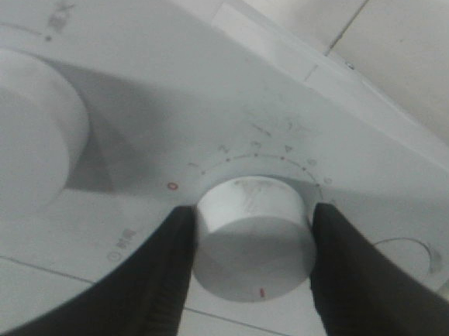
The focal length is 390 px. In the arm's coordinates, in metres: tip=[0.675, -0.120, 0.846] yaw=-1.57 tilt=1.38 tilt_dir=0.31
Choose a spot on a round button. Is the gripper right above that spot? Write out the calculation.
Round button: pixel (43, 117)
Spot straight below the gripper: (249, 235)
Offset right in the image ≈ 0.017 m (measured parallel to the ground, though from here the point appears left of the landing spot)
Offset up in the image ≈ -0.003 m
Image right, in the arm's axes = (cos(yaw), sin(yaw)) = (cos(-1.57), sin(-1.57)) = (0.001, -1.000)
Image up, in the arm's axes = (-sin(yaw), cos(yaw)) = (1.000, 0.001)
Move = offset right × image right + offset up × image up = 0.017 × (0.001, -1.000) + (-0.003) × (1.000, 0.001) = (-0.003, -0.017) m
Target = tip + move = (0.675, -0.120) + (-0.003, -0.017) = (0.672, -0.137) m
Length of the move = √((-0.003)² + (-0.017)²) = 0.017 m
Lined up (within 0.02 m)? 0.017 < 0.02, so yes
